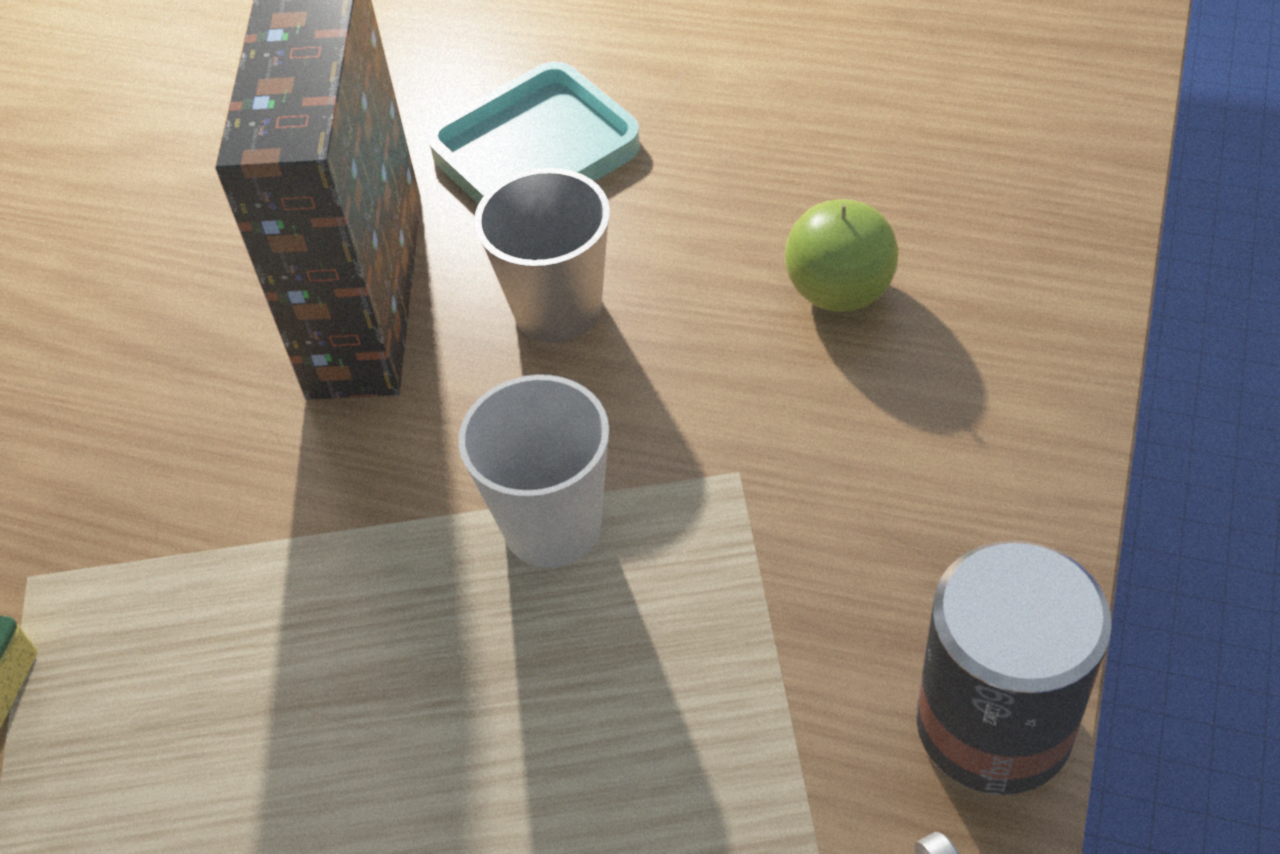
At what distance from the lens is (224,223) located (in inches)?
39.01

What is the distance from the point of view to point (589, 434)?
79.6 centimetres

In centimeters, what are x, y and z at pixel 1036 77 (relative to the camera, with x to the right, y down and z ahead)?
(26.0, -22.9, 102.0)

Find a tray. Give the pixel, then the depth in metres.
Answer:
(534,131), 1.018 metres

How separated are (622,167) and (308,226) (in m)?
0.271

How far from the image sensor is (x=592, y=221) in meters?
0.892

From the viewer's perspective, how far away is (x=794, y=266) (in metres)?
0.883

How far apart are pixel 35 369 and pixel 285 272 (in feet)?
0.704

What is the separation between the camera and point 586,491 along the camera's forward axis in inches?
30.09

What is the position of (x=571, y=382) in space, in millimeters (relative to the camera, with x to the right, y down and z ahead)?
(-35, -22, 785)

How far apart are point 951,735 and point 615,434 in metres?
0.265

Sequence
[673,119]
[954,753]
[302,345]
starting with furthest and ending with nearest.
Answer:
1. [673,119]
2. [302,345]
3. [954,753]

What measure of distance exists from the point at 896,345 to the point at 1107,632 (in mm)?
279

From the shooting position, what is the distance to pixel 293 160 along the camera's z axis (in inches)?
29.57

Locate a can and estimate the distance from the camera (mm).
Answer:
[1010, 665], 642 mm

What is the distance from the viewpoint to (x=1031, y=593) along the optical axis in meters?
0.662

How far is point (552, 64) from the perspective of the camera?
1.038 m

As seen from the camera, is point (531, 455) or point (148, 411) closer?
point (531, 455)
